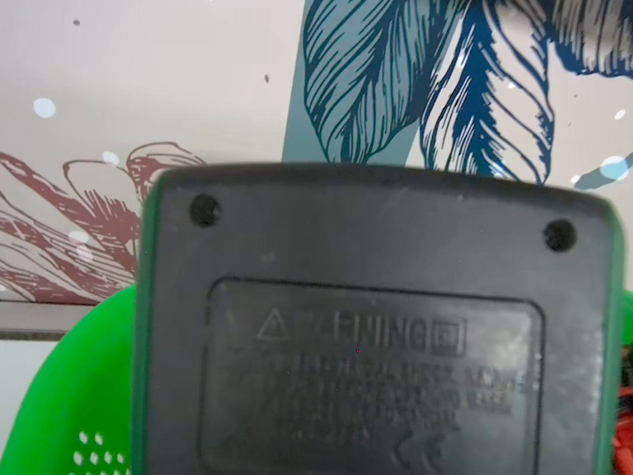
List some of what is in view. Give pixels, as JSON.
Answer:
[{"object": "multimeter", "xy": [374, 377]}]

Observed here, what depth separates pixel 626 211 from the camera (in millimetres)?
316

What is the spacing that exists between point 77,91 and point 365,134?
0.525 ft

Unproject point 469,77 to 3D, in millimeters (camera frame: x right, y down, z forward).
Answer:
(93, -90, 236)

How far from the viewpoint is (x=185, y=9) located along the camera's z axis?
0.678 feet

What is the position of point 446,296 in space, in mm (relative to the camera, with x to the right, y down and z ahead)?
(20, 8, 58)

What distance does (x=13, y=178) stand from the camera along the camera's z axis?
0.837 ft

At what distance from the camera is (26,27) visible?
8.18 inches

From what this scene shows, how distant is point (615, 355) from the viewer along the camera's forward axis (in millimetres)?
56

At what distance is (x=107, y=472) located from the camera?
0.546 ft

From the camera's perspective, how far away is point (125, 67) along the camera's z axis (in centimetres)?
22.2

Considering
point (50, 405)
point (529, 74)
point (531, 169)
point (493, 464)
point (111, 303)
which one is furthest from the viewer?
point (531, 169)

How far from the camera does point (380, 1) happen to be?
0.207m

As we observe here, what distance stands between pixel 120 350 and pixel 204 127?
128 mm

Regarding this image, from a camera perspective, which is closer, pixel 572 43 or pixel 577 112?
pixel 572 43

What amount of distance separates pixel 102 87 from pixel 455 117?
0.204 metres

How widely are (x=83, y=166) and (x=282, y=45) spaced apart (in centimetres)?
13.8

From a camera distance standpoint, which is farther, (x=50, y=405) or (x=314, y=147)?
(x=314, y=147)
